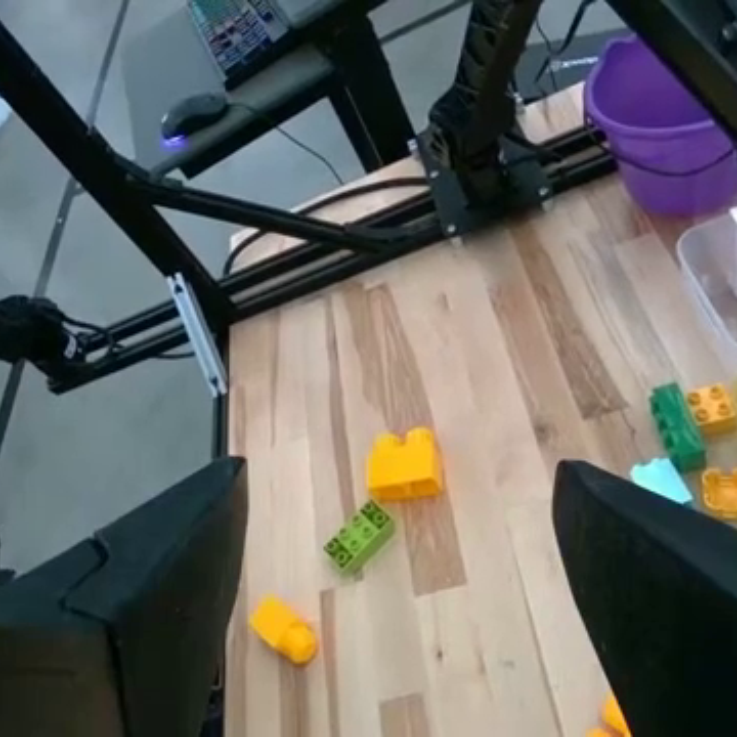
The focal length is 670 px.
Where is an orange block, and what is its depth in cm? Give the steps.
Position in the image: (406, 478)
Edges: (367, 470), (438, 459)
Span in the image = √((438 − 367)² + (470 − 459)²) = 72 px
Physical span ≈ 6.6 cm
Depth = focal length × physical span / span in the image = 670 × 6.6 / 72 = 61.4 cm
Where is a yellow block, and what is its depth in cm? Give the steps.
Position in the image: (279, 625)
Edges: (259, 609), (312, 656)
Span in the image = √((312 − 259)² + (656 − 609)²) = 71 px
Physical span ≈ 6.1 cm
Depth = focal length × physical span / span in the image = 670 × 6.1 / 71 = 57.6 cm
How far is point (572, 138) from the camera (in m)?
0.767
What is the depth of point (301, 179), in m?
2.529
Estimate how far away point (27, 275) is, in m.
3.042
